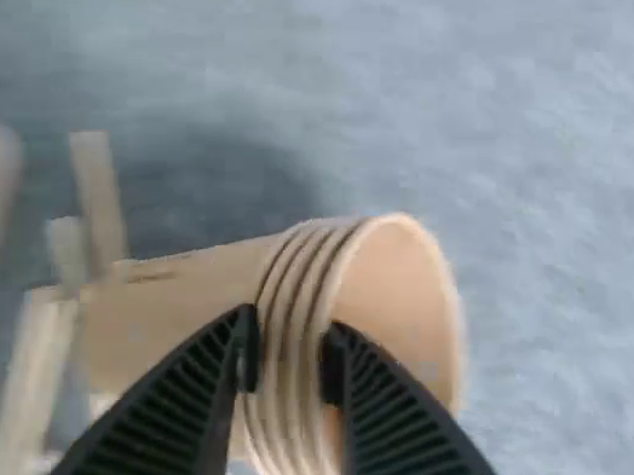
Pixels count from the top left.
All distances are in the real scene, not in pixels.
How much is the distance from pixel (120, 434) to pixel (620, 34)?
8.9in
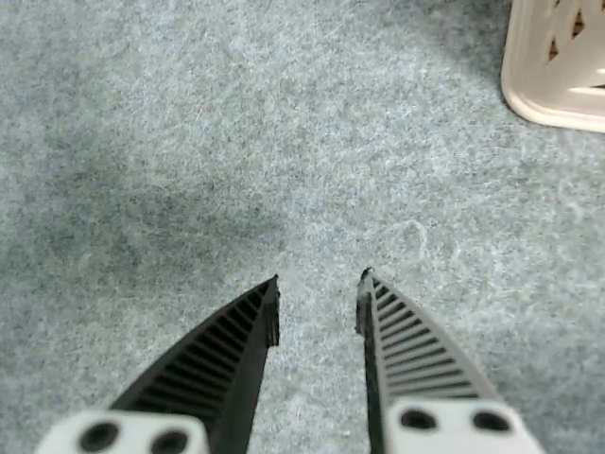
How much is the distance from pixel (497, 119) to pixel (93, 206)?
6.6in
